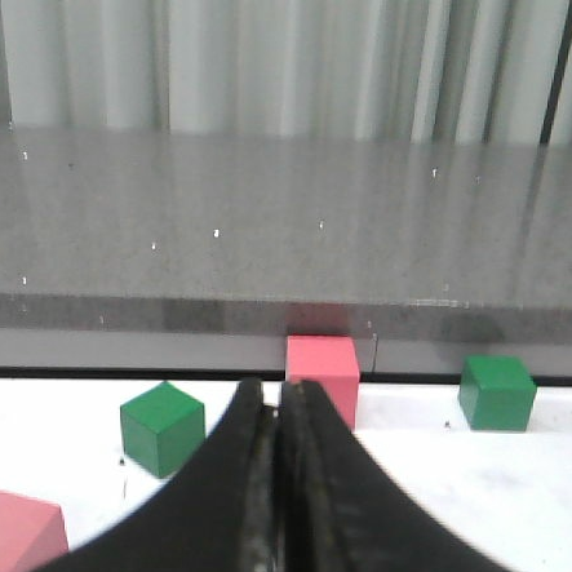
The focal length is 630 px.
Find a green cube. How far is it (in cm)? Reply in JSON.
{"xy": [163, 420], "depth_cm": 47.9}
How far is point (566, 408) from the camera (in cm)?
58.9
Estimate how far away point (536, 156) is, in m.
1.057
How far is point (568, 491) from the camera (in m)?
0.496
